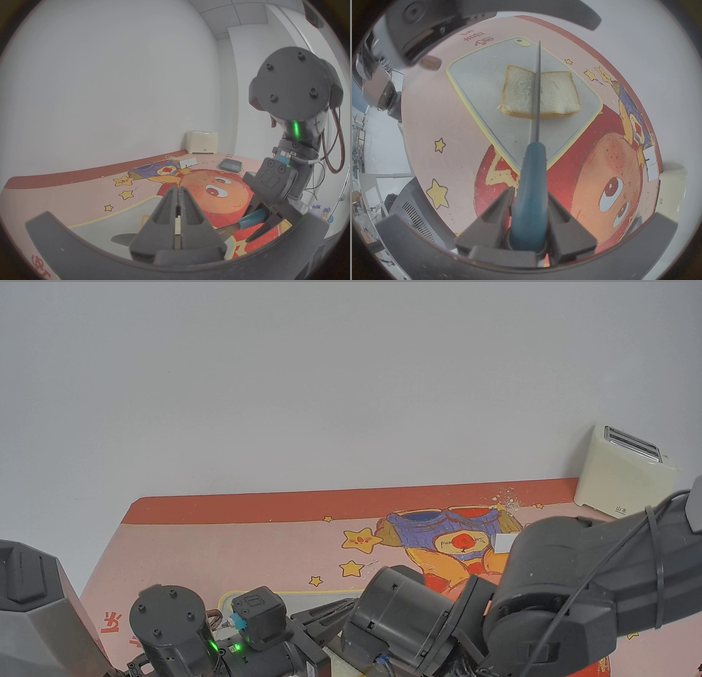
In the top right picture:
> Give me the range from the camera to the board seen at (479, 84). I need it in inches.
5 in or so.
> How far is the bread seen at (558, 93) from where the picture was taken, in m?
Close to 0.12 m.
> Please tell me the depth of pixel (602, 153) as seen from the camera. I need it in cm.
Roughly 13 cm.
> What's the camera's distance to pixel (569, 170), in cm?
Pixel (569, 170) sits about 12 cm away.
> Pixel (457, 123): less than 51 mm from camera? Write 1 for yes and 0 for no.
0
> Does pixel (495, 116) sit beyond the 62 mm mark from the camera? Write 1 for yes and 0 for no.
1
